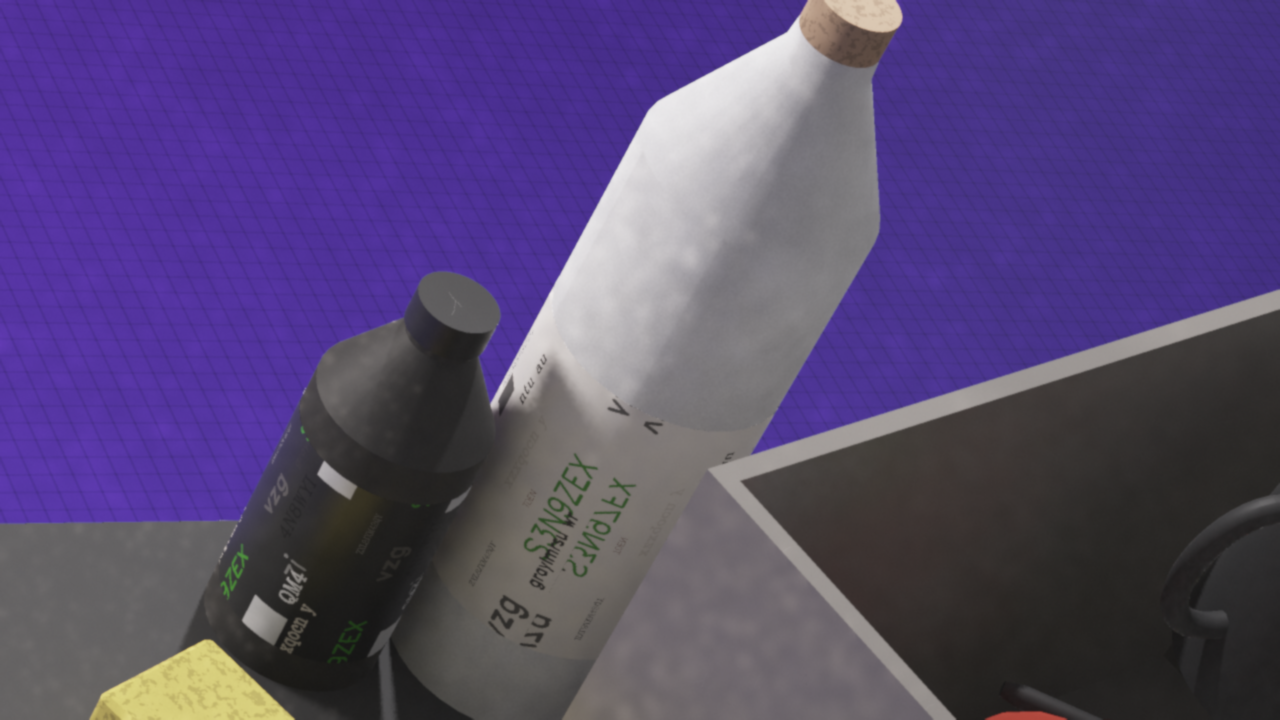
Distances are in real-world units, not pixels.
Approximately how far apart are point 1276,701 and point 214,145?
4.556 feet

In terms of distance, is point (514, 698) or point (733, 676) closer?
point (733, 676)

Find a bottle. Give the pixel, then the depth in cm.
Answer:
[359,492], 164.9 cm

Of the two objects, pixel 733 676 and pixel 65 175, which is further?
pixel 65 175

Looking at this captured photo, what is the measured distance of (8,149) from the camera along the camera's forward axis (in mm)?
2890

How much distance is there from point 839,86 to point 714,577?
6.84 inches

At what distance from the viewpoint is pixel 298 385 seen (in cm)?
283.9

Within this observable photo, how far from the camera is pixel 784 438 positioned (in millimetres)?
2995

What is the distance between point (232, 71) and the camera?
9.973ft

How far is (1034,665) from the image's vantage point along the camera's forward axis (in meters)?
1.832

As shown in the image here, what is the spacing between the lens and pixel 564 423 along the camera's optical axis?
165.8 cm

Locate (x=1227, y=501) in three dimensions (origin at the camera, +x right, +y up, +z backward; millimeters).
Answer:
(223, -54, -1841)

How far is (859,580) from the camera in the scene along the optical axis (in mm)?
1653

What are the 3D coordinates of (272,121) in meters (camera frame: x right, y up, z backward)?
(-0.229, 0.148, -3.019)

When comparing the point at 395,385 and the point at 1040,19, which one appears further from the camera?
the point at 1040,19

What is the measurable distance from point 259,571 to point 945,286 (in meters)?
1.546

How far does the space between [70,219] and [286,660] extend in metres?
1.202

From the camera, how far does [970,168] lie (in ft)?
10.849
